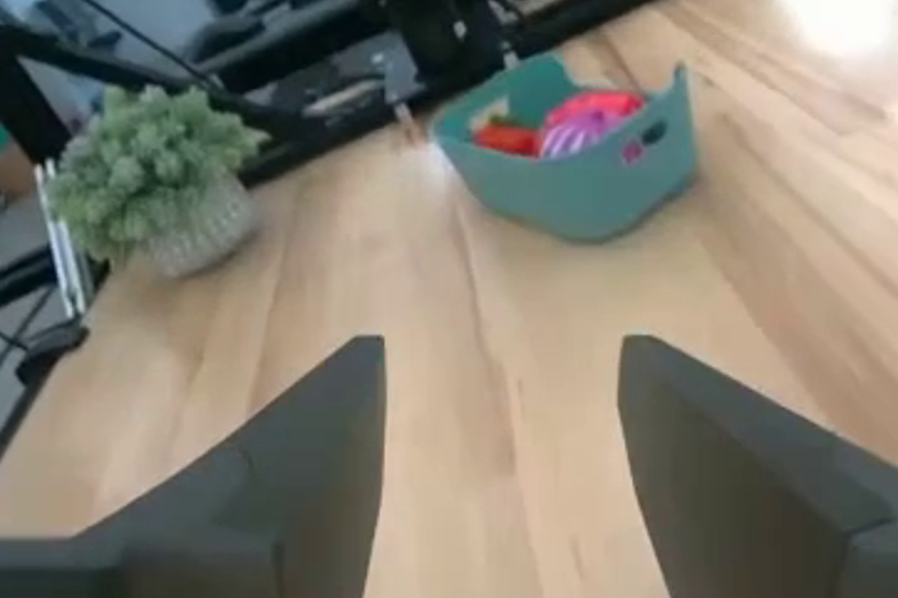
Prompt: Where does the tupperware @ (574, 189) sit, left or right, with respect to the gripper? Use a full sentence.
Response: The tupperware @ (574, 189) is positioned to the gripper's right.

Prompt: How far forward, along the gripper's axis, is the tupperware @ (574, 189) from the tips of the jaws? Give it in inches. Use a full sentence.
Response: Moving straight along its axis, the tool tip reaches the level of the tupperware @ (574, 189) after 11 in.

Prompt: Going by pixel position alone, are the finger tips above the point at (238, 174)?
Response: No.

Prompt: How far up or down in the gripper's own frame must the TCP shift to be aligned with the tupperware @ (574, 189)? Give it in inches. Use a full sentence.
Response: In the gripper's frame, the vertical correction needed to align with the tupperware @ (574, 189) is 3 in down.

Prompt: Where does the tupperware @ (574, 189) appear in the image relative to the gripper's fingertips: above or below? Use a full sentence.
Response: The tupperware @ (574, 189) appears above the gripper's fingertips in the image.

